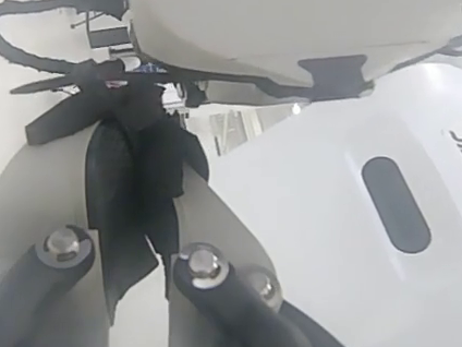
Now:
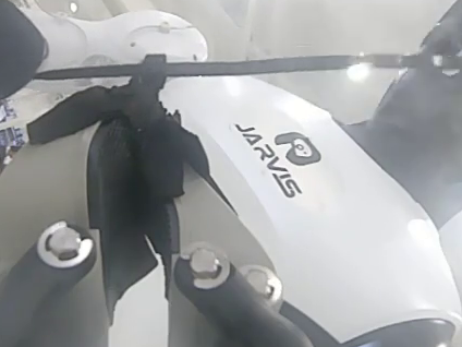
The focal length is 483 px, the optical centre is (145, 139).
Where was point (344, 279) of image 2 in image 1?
out of view
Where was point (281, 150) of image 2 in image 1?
out of view
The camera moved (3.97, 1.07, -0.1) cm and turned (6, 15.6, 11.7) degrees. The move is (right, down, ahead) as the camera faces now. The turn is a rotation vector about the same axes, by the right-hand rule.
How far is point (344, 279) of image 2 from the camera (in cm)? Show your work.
Same point in image 1: out of view, so can't triangulate
Estimated depth ≈ 31.9 cm
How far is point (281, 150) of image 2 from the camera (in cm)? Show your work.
Same point in image 1: out of view, so can't triangulate
Estimated depth ≈ 35.5 cm
